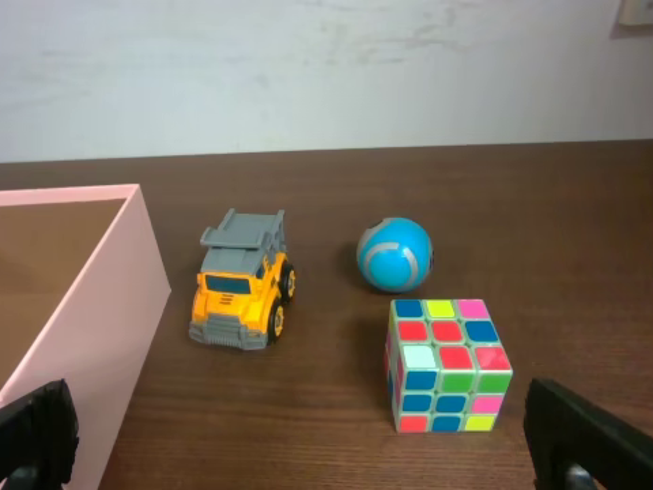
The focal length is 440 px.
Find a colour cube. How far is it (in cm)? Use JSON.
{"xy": [445, 358], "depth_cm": 23.5}
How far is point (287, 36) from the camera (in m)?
0.528
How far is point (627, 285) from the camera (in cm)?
35.4
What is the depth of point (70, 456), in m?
0.093
